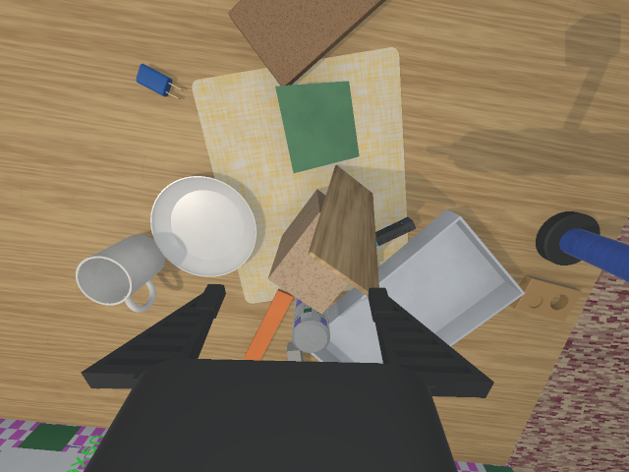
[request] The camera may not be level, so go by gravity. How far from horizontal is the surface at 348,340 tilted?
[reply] About 0 deg
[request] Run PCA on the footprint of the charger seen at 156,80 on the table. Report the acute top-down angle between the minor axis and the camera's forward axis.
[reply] About 27 deg
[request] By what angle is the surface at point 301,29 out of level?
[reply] About 0 deg
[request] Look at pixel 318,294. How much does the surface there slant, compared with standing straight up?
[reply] About 90 deg
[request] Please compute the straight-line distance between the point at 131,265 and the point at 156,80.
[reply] About 261mm
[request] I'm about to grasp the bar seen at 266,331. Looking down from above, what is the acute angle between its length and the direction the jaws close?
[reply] About 65 deg
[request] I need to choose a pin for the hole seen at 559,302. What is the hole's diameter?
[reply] About 31mm
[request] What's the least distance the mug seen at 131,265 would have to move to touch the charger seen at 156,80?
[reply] About 222mm
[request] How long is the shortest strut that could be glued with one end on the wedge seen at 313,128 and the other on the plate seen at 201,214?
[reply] About 90mm
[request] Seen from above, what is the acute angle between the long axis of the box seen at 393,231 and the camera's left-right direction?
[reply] About 27 deg
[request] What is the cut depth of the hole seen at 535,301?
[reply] About 4mm
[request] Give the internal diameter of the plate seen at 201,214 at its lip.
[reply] About 163mm
